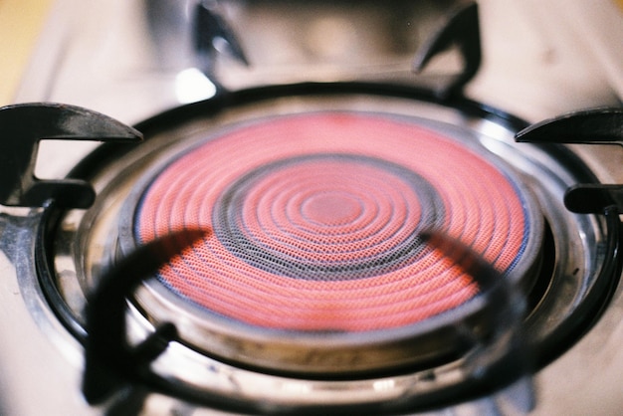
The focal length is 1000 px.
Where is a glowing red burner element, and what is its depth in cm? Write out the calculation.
Pixel: (332, 220)
Opposite edges: (135, 226), (526, 217)
Size in the image = √((526 − 135)² + (226 − 217)²) = 391 px
Actual size ≈ 14.0 cm
Depth = focal length × actual size / size in the image = 1000 × 14.0 / 391 = 35.8 cm
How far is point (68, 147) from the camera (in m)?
0.409
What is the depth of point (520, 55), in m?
0.479
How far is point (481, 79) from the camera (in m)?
0.465
